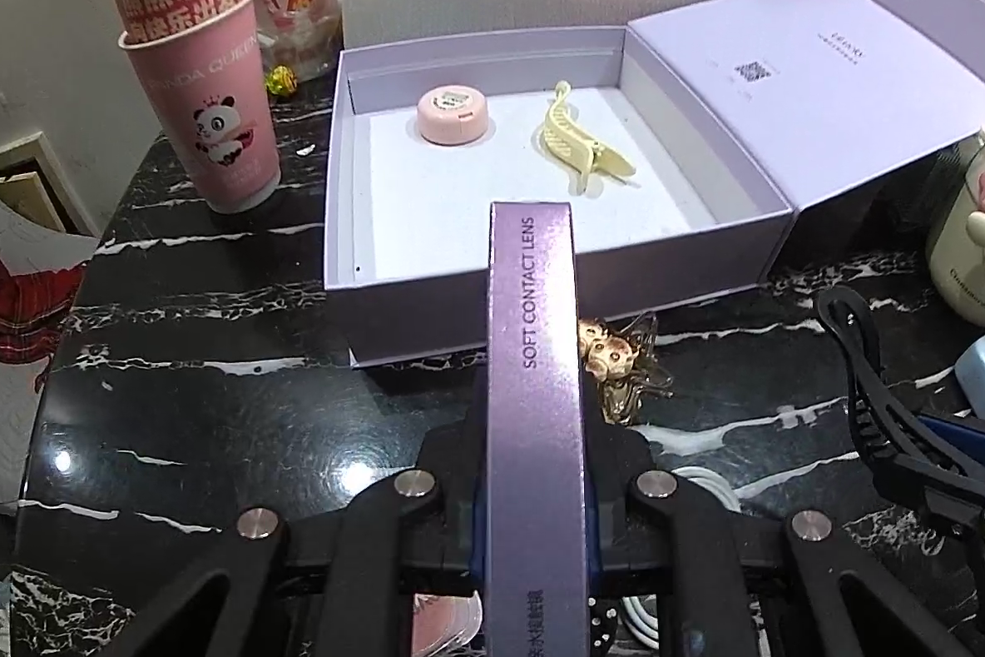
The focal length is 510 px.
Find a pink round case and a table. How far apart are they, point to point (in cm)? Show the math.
Pink round case: at (451, 116), depth ~ 32.8 cm
Table: at (216, 399), depth ~ 21.0 cm
Difference in the image plane ~ 19.2 cm
Depth difference = 32.8 - 21.0 = 11.8 cm
Distance = sqrt(difference in the image plane**2 + depth difference**2) = sqrt(19.2**2 + 11.8**2) = 22.5 cm
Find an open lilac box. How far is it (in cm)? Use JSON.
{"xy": [366, 232], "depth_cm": 28.3}
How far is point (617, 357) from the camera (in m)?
0.19
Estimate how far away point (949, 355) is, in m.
0.24
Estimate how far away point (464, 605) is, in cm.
15.3
